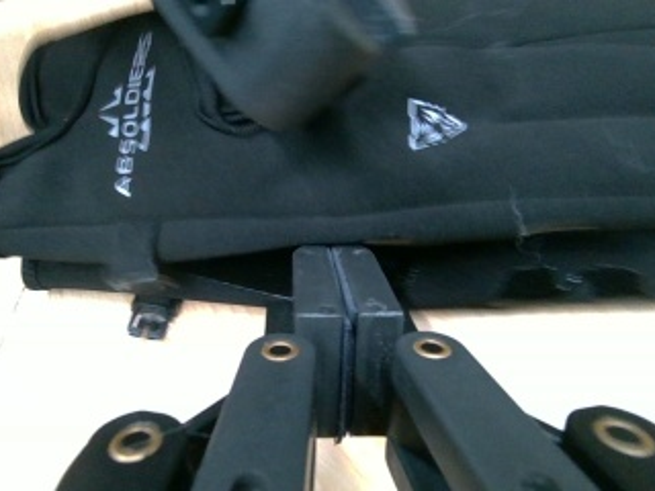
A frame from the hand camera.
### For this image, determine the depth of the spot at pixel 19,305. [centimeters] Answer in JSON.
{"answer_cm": 13.0}

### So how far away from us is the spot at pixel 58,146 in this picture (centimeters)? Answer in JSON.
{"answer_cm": 12.3}

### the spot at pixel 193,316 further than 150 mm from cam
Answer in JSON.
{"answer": false}

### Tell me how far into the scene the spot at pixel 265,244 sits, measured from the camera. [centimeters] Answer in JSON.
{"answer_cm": 10.0}

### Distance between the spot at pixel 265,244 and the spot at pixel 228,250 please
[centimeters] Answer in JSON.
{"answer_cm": 0.9}

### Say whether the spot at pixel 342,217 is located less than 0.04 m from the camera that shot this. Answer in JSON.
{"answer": false}

